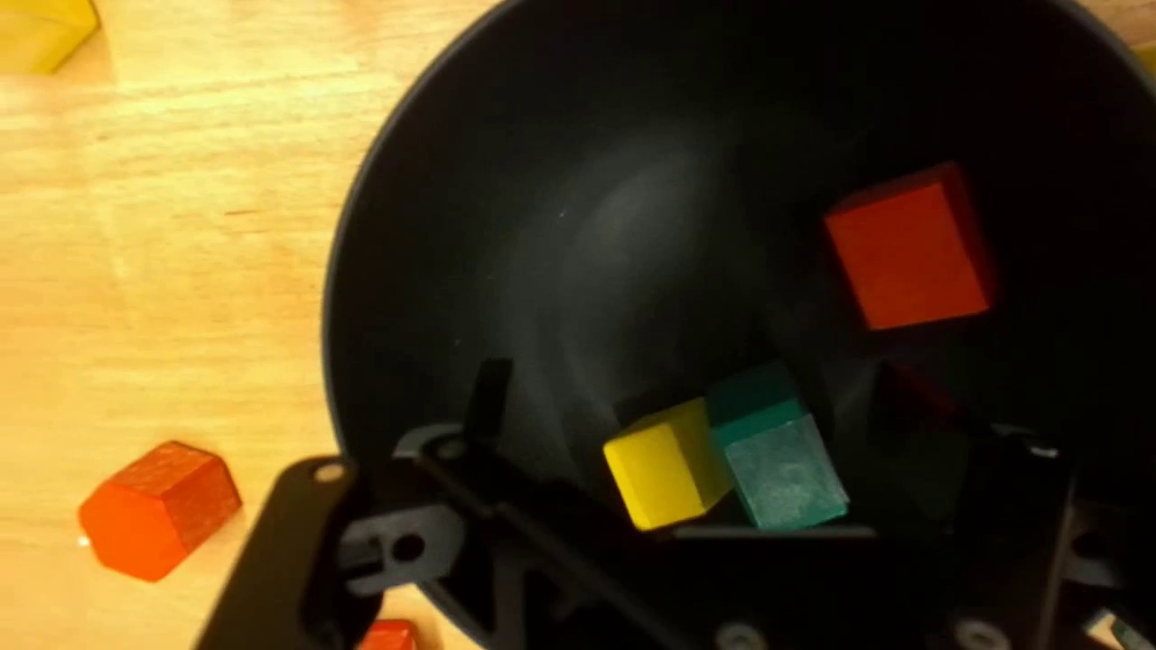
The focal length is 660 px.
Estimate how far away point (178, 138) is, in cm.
20.3
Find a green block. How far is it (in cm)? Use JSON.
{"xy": [764, 431], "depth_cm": 16.0}
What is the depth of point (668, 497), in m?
0.173
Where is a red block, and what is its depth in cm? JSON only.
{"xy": [905, 228], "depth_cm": 14.9}
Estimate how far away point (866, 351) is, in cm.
18.5
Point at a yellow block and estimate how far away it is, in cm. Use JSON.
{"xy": [668, 468], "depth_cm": 17.1}
